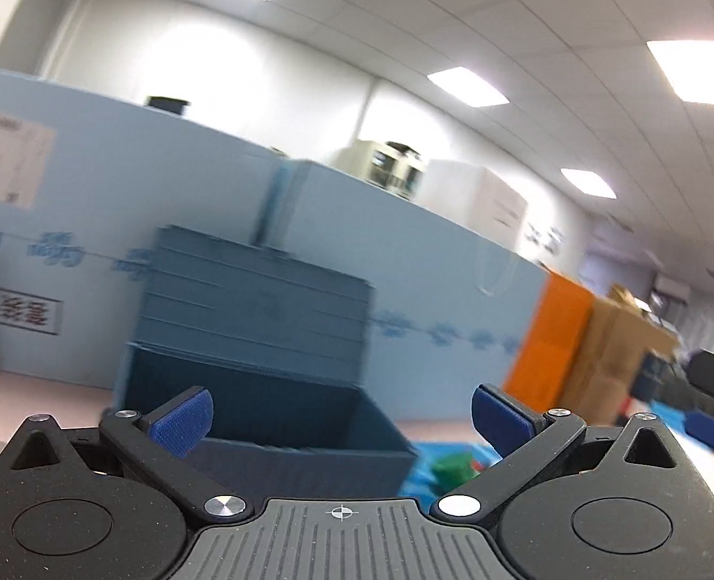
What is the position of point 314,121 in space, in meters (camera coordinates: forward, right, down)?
(3.803, -0.418, -1.718)

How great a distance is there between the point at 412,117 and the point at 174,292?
4438 millimetres

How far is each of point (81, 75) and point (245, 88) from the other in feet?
5.531

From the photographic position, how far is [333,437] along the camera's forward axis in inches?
14.18

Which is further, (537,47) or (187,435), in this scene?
(537,47)

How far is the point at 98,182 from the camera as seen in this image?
281 millimetres

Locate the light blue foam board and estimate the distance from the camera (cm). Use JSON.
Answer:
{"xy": [139, 180], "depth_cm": 30.0}

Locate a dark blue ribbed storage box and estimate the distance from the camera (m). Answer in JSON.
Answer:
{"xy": [284, 426], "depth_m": 0.337}

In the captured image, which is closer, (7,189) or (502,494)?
(502,494)

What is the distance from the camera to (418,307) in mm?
473

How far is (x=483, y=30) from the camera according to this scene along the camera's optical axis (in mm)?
2305

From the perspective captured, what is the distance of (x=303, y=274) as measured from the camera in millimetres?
348

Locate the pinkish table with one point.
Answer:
[27, 407]

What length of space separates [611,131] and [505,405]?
383.9 centimetres

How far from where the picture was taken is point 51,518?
0.145 ft

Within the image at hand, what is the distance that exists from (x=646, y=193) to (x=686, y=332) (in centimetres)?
295.1

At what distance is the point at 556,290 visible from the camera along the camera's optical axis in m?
0.675

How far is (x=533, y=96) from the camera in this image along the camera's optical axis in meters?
2.985

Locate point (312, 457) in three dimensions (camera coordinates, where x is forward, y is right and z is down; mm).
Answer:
(233, -27, 104)

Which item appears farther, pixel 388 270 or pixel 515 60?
pixel 515 60
